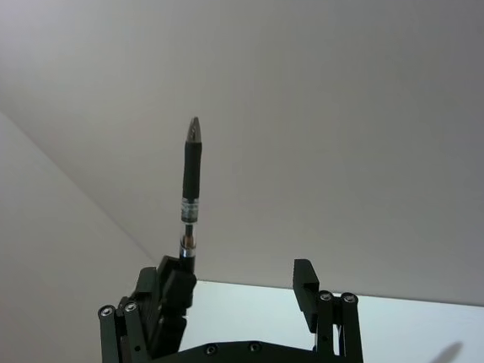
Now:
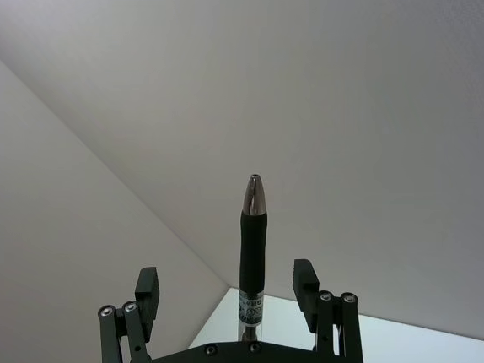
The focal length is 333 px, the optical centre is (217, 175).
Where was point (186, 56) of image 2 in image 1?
[133, 57]
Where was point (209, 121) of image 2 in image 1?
[153, 114]
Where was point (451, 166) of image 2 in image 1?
[337, 150]
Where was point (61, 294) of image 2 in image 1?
[3, 286]
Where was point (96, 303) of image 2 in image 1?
[39, 295]
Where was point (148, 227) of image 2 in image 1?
[94, 220]
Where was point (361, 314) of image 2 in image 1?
[286, 289]
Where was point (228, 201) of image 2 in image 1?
[171, 190]
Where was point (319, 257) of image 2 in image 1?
[250, 237]
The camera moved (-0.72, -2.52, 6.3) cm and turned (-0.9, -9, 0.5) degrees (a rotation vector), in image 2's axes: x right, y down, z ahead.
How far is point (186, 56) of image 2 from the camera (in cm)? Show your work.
Same point in image 1: (133, 57)
Lens distortion: small
Without the rotation = (133, 57) rotated by (0.9, 9, -0.5) degrees = (186, 55)
Shift in y = 55 − 56 = -1 px, too small to triangulate
Depth ≈ 35.8 cm
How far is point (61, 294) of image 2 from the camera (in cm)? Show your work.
Same point in image 1: (3, 286)
Lens distortion: small
Without the rotation = (3, 286) rotated by (0.9, 9, -0.5) degrees = (72, 273)
Shift in y = 273 − 294 = -21 px
Pixels from centre = 273 − 175 = 98 px
Depth = (focal length × move down − pixels from centre × move ahead) / shift = (333 × (-2.52) − 98 × 6.3) / (-21) = (-839.16 − 617.4) / (-21) = -1456.56 / (-21) = 69.4 cm
